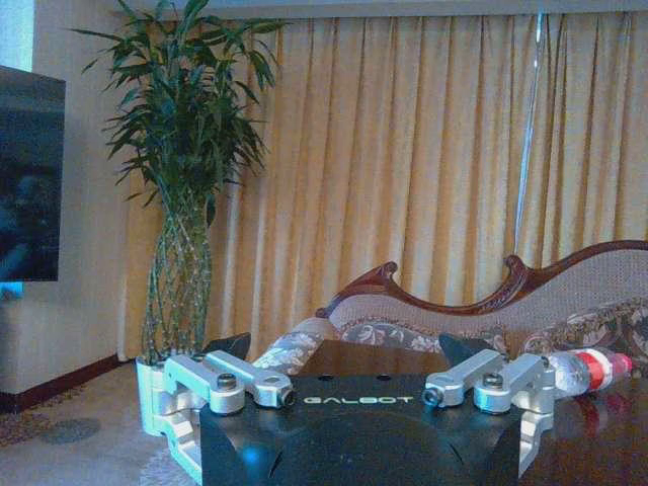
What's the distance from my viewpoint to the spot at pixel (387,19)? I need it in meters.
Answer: 2.42
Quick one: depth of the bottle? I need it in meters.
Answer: 0.56
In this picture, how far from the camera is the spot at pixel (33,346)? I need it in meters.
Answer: 2.09
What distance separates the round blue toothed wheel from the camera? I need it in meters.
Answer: not in this picture
